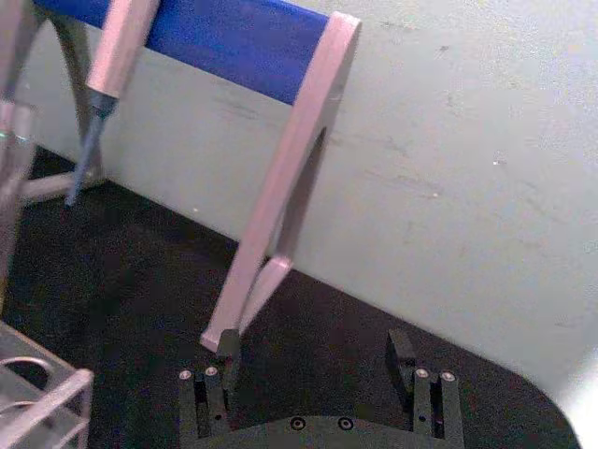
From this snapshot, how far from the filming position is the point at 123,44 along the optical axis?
0.271m

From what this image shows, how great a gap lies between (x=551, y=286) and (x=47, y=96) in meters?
0.661

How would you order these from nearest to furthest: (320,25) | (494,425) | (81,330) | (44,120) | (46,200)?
(320,25), (81,330), (494,425), (46,200), (44,120)

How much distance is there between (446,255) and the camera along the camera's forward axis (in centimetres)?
40.1

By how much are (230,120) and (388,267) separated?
0.249m

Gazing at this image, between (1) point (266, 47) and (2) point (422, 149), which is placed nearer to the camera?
(1) point (266, 47)

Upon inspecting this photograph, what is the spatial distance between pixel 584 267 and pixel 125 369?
0.430m

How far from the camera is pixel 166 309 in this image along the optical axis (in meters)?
0.331

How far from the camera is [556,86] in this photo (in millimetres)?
322

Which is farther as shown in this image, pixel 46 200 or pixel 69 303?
pixel 46 200

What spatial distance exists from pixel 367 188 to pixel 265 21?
0.200 metres

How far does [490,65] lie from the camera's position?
1.083ft

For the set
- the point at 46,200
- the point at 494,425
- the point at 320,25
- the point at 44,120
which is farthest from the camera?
the point at 44,120

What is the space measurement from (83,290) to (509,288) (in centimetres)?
42.2

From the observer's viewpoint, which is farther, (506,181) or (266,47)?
(506,181)

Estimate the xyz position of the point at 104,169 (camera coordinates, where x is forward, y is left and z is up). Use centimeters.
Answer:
(49.7, 26.1, 7.5)

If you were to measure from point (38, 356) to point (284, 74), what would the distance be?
9.00 inches

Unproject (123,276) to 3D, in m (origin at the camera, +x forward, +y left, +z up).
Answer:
(0.351, 0.165, -0.049)

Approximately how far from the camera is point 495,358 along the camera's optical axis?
423 mm

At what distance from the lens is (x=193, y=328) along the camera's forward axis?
0.322m

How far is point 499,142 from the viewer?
34.9 cm

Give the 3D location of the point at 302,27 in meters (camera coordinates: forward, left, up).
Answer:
(0.261, -0.004, 0.141)

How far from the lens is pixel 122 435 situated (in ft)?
0.758
